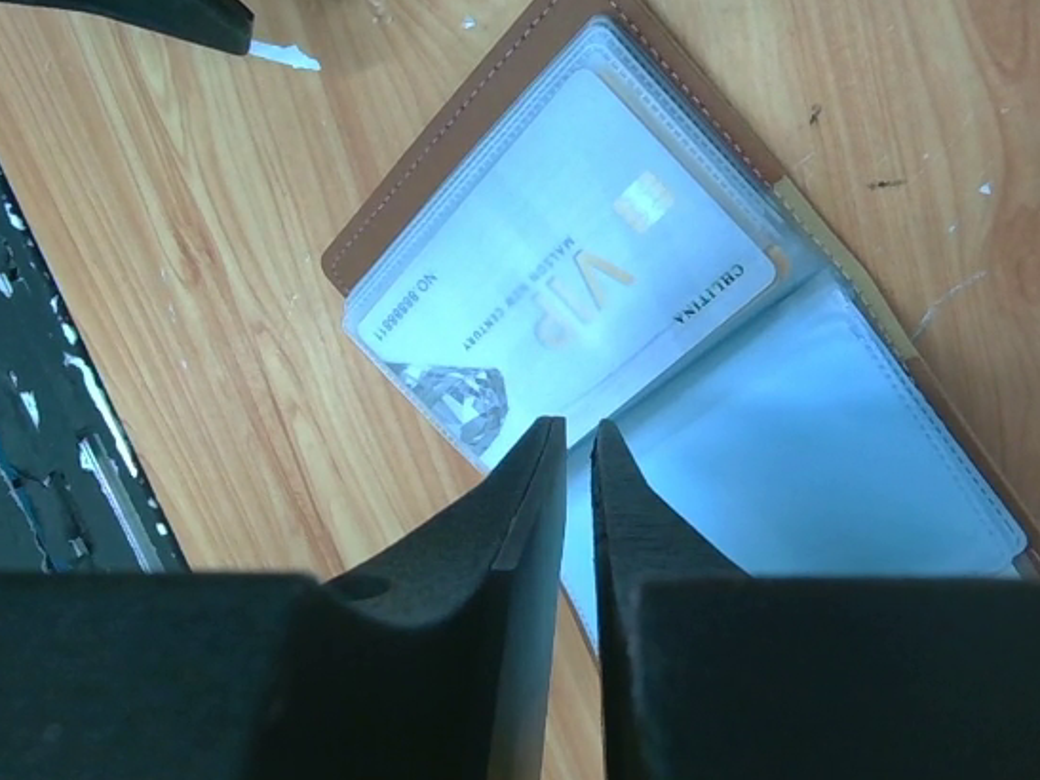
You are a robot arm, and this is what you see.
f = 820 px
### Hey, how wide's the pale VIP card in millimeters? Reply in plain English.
It measures about 54mm.

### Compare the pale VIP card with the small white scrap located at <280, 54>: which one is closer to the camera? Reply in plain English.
It looks like the pale VIP card is nearer.

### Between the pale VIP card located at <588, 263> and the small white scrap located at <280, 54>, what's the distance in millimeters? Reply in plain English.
It comes to 93mm.

